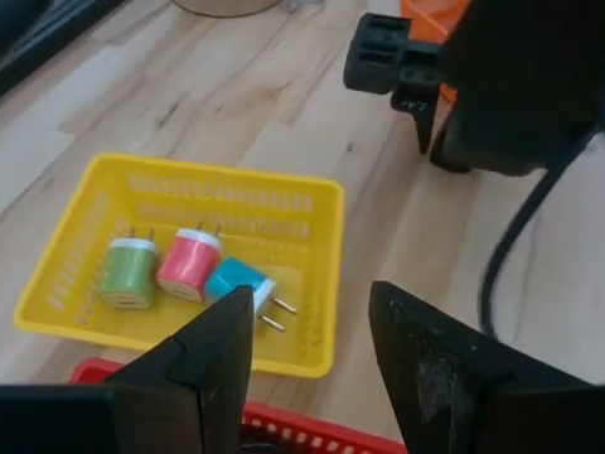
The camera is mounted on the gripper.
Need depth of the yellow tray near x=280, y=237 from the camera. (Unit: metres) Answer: Approx. 0.277 m
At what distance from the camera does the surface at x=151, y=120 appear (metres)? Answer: Approx. 0.340 m
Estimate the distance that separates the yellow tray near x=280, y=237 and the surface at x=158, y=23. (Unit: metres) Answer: Approx. 0.295 m
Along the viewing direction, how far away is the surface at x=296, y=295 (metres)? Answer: Approx. 0.259 m
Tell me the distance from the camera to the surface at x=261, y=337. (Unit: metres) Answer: Approx. 0.242 m
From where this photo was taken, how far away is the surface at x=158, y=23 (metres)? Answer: Approx. 0.418 m
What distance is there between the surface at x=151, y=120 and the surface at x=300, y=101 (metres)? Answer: Approx. 0.130 m
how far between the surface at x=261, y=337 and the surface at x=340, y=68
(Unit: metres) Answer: Approx. 0.270 m
